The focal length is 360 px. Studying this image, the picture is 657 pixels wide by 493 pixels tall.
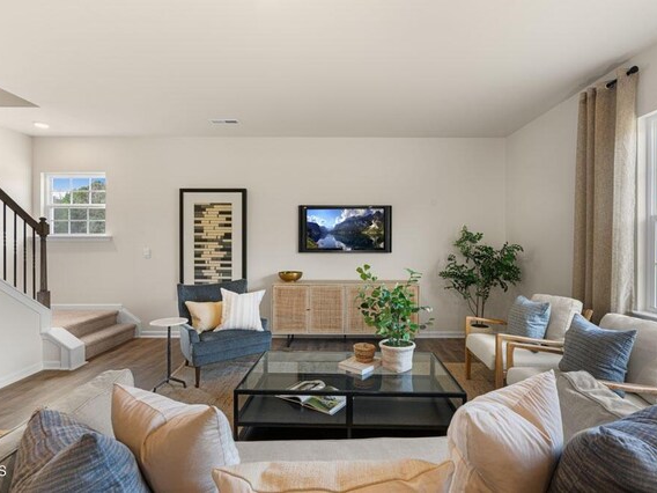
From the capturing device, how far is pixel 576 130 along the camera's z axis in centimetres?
333

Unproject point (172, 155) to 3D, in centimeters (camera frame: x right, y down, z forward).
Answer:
(-212, -124, 491)

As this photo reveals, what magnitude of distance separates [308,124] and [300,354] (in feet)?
8.91

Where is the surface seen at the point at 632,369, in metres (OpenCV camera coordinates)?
(1.83, 0.74, 2.10)

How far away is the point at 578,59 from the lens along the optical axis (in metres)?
2.73

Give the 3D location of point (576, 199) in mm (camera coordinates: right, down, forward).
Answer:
(2203, -416, 3112)

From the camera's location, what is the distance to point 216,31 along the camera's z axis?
95.4 inches

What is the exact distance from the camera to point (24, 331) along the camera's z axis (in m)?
3.48

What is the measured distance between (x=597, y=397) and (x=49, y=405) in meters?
1.63

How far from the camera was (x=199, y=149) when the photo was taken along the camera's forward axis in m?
4.90

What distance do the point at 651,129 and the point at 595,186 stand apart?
530mm

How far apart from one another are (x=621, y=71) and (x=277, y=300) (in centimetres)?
399

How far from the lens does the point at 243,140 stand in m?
4.88

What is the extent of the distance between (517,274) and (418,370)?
2362 millimetres

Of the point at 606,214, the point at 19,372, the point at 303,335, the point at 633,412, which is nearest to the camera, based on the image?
the point at 633,412

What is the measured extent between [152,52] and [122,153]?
8.81 feet

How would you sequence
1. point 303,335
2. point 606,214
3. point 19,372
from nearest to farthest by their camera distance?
point 606,214, point 19,372, point 303,335

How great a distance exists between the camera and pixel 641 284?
2.68 metres

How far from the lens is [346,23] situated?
90.8 inches

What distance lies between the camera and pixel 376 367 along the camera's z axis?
8.35 feet

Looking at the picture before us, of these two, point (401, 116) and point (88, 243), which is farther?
point (88, 243)

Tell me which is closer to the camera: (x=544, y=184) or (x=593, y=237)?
(x=593, y=237)

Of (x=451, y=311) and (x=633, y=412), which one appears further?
(x=451, y=311)
